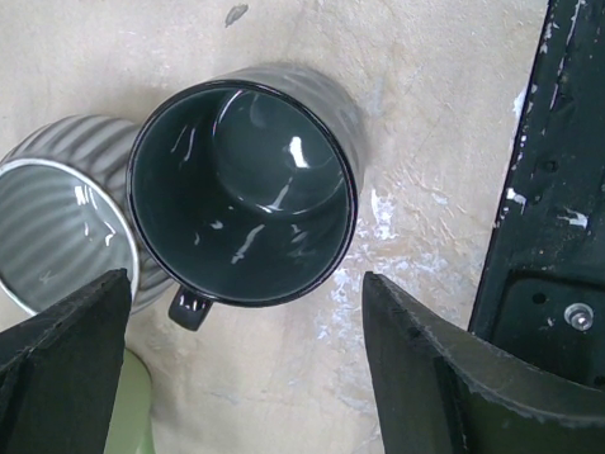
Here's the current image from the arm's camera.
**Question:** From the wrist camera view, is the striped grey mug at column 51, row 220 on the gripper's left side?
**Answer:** yes

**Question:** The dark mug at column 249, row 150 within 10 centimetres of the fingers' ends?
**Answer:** no

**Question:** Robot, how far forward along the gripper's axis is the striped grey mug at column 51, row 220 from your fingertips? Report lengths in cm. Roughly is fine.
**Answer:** 10

